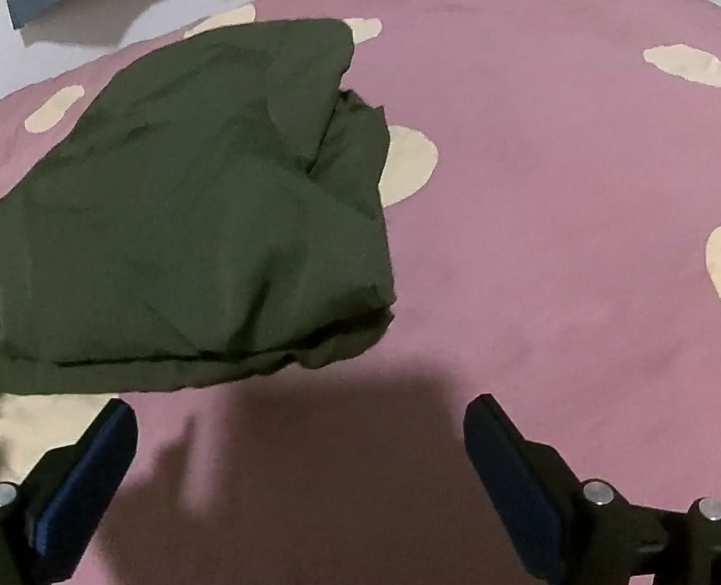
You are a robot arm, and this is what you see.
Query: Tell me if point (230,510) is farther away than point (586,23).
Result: No
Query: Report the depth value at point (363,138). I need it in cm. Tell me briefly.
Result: From the viewpoint of this photo, point (363,138) is 23.0cm away.
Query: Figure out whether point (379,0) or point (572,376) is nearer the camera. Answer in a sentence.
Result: Of point (572,376) and point (379,0), the shallower in depth is point (572,376).
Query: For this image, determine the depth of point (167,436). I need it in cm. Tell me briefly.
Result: The image puts point (167,436) at a depth of 15.7cm.
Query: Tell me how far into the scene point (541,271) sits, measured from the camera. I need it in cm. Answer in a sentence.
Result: Seen from the camera, point (541,271) lies at a depth of 18.0cm.
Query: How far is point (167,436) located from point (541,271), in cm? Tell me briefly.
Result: Point (167,436) and point (541,271) sit about 16.5cm from each other.
